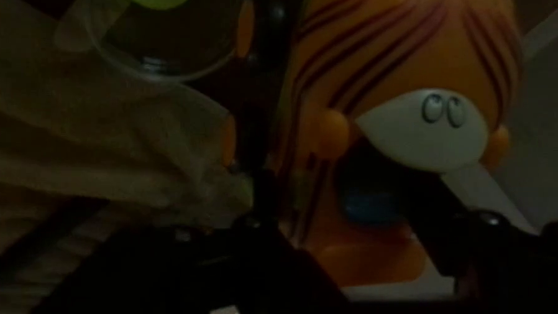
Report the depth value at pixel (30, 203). It's roughly 45.9 centimetres from the lens.
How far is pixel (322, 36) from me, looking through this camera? It's about 14.0 centimetres away.
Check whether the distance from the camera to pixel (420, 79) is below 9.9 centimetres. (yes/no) no
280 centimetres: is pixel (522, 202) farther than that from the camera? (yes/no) no
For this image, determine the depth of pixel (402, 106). Pixel (402, 106) sits about 14.1 centimetres away.
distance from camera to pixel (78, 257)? Estimated at 55.4 centimetres.
